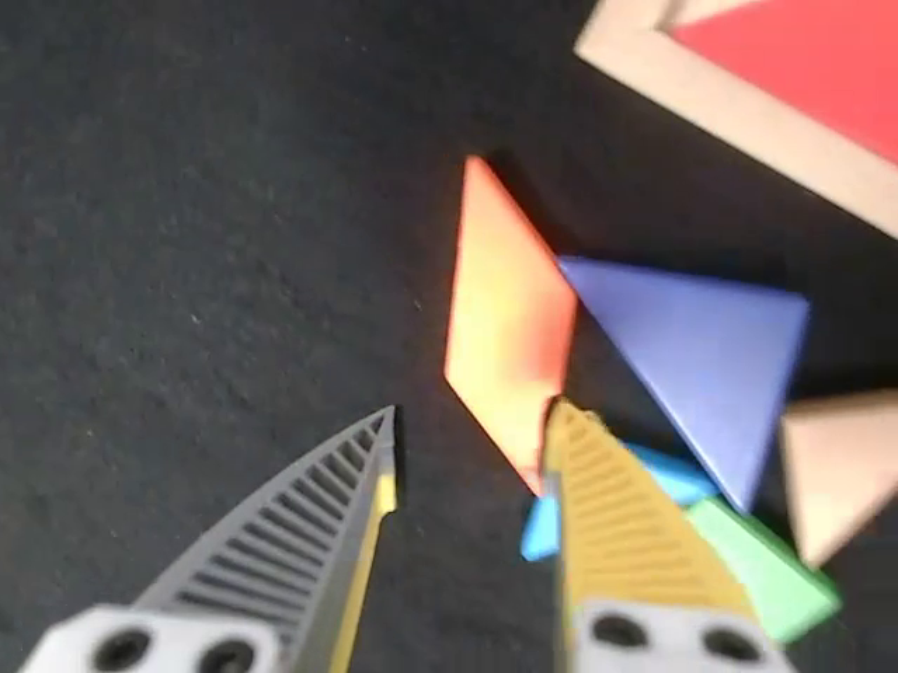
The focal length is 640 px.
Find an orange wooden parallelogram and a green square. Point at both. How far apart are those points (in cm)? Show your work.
Orange wooden parallelogram: pixel (508, 314), depth ~ 13.5 cm
Green square: pixel (771, 574), depth ~ 13.7 cm
Gap across the image ~ 7.9 cm
Depth gap = 13.7 - 13.5 = 0.2 cm
Distance = sqrt(gap across the image**2 + depth gap**2) = sqrt(7.9**2 + 0.2**2) = 7.9 cm
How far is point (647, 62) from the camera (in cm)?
11.2
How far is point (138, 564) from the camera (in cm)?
17.4
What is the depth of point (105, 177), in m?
0.140
